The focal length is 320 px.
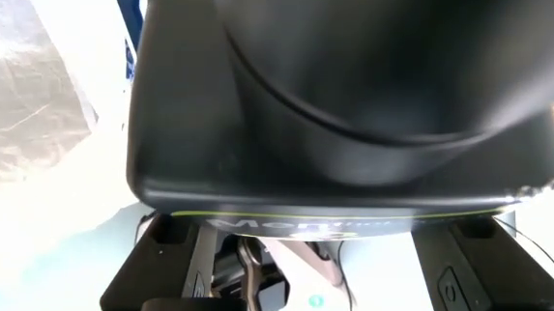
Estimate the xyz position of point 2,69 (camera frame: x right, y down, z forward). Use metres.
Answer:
(-0.219, -0.069, 0.250)

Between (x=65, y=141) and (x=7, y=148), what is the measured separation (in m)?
0.05

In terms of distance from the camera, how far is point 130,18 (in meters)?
0.18

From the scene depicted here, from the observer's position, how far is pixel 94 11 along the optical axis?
0.601ft

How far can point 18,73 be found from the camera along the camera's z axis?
0.25 meters

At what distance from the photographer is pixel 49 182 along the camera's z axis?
283 millimetres

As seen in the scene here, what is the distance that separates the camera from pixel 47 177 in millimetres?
280

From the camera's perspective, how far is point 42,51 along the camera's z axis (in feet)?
0.80

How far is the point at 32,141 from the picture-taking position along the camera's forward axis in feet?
0.90

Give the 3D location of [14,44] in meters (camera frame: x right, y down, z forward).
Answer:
(-0.202, -0.085, 0.242)

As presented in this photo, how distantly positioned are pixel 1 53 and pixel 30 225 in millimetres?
155

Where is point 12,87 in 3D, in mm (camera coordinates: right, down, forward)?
(-220, -56, 259)

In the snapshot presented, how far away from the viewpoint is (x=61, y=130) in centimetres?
27.3

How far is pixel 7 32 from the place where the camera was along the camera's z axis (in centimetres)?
23.9

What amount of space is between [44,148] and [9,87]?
0.181ft
